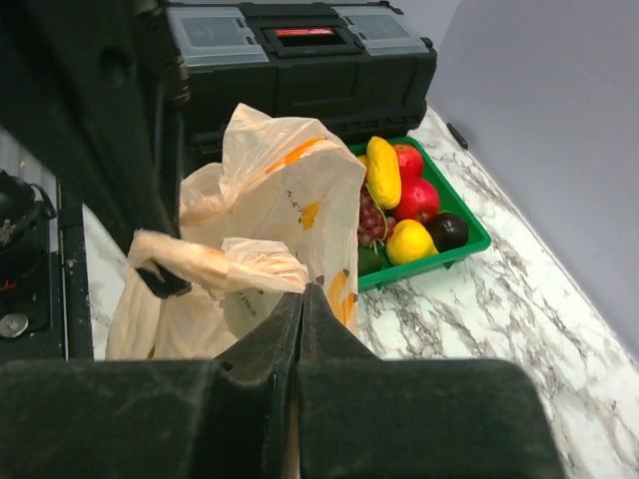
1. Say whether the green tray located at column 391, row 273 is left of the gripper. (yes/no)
no
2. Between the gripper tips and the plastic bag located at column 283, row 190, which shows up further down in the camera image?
the gripper tips
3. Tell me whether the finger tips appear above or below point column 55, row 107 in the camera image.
below
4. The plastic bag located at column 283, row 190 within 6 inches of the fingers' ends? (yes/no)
yes
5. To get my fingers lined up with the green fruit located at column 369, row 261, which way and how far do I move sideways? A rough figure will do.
3 inches to the right
